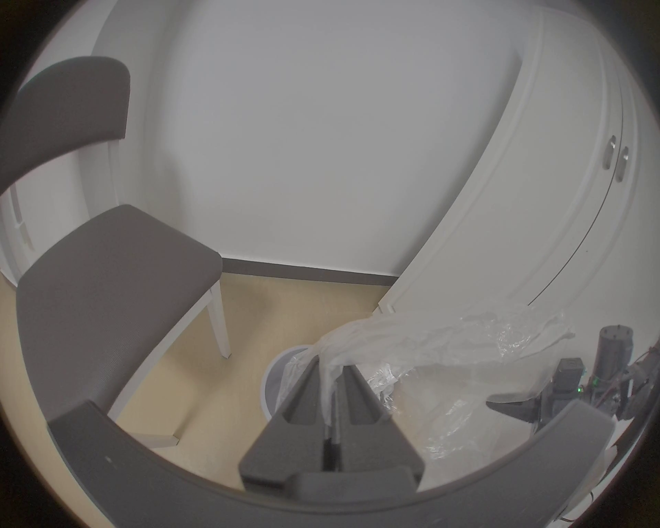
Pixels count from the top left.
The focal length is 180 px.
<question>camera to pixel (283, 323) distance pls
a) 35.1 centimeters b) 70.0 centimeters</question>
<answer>b</answer>
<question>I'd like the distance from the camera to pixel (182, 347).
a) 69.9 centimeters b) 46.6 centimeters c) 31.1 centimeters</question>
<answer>b</answer>
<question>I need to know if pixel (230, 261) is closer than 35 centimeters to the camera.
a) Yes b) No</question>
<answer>b</answer>
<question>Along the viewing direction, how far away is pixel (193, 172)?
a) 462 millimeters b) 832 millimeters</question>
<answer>a</answer>
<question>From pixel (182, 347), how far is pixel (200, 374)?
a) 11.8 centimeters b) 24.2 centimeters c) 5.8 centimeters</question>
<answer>a</answer>
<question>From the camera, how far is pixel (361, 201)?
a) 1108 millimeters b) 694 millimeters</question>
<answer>b</answer>
